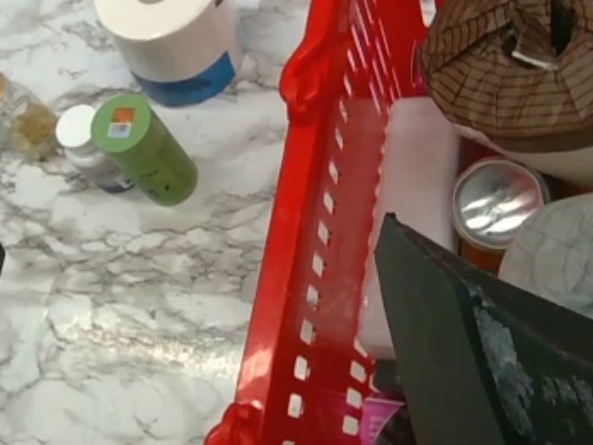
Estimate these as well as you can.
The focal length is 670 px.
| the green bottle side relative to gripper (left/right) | Left. |
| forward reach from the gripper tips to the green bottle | 24.2 centimetres. |
